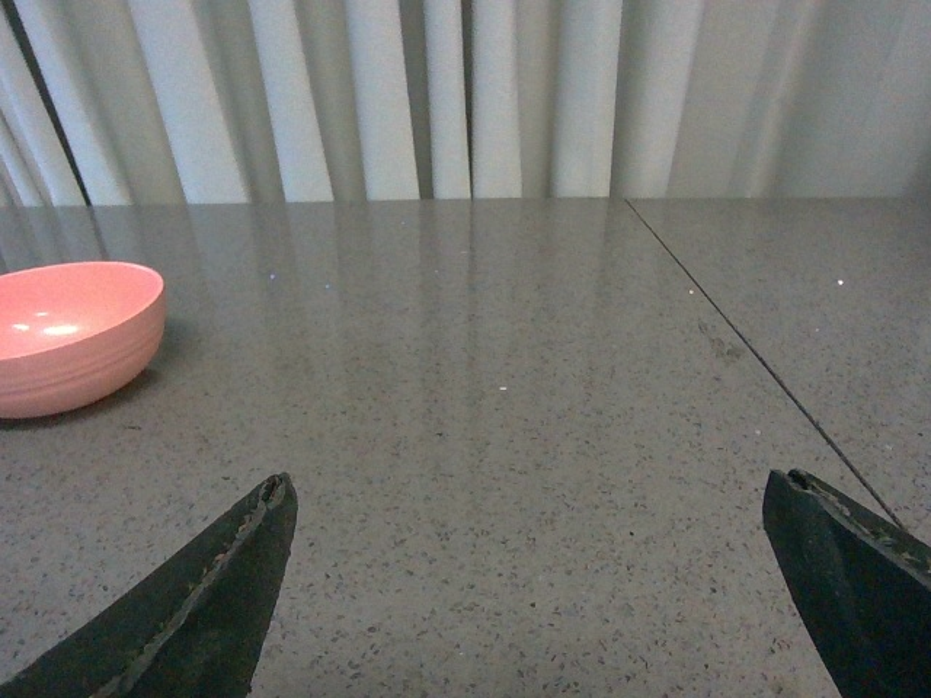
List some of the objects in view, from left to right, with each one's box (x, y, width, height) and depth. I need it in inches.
pink bowl: [0, 262, 166, 157]; 15.4 in
white curtain: [0, 0, 931, 206]; 27.0 in

